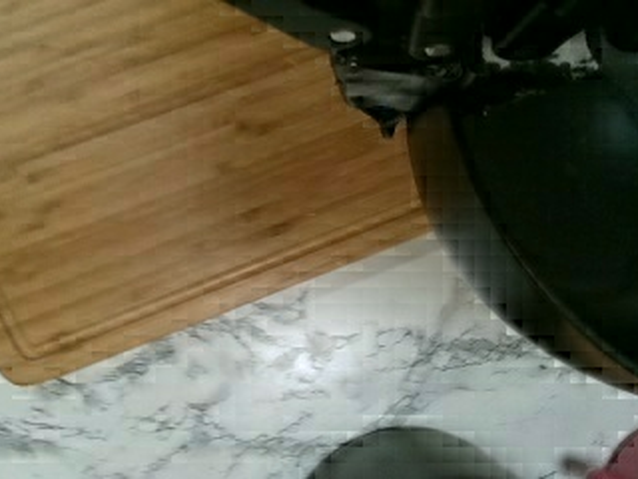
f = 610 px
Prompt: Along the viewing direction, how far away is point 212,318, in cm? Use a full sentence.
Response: Point 212,318 sits 40.0 cm from the camera.

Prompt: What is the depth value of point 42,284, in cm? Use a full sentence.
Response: Point 42,284 has a depth from the camera of 38.3 cm.

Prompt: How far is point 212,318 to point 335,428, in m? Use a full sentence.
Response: Between point 212,318 and point 335,428, the distance is 0.106 m.

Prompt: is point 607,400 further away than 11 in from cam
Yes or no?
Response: Yes

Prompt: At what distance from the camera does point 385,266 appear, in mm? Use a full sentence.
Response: The range from the camera to point 385,266 is 409 mm.

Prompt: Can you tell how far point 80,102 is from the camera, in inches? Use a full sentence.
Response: Point 80,102 is at a depth of 15.6 in.

